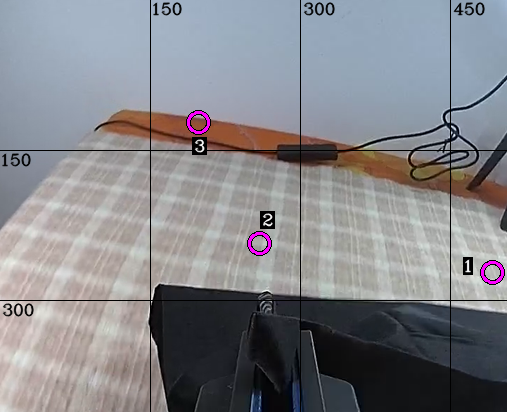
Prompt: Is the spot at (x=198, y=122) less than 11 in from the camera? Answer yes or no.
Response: No

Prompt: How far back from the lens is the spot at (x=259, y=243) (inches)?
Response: 14.3 in or so.

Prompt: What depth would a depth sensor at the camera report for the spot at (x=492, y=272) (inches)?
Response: Maybe 14.9 in.

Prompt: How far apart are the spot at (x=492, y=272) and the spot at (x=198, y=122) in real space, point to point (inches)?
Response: Approximately 15.3 in.

